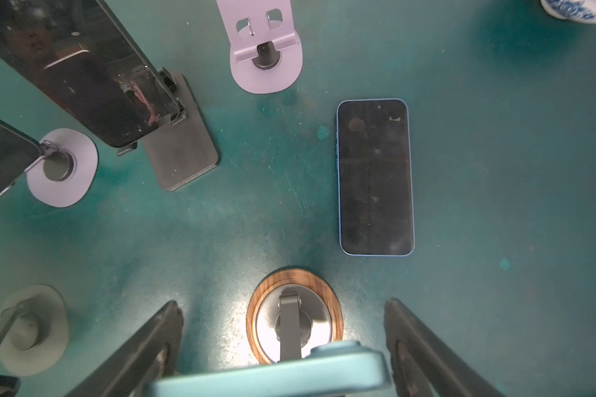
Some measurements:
width of the phone near (x=374, y=138)? A rough figure will do. Answer: Around 71 millimetres
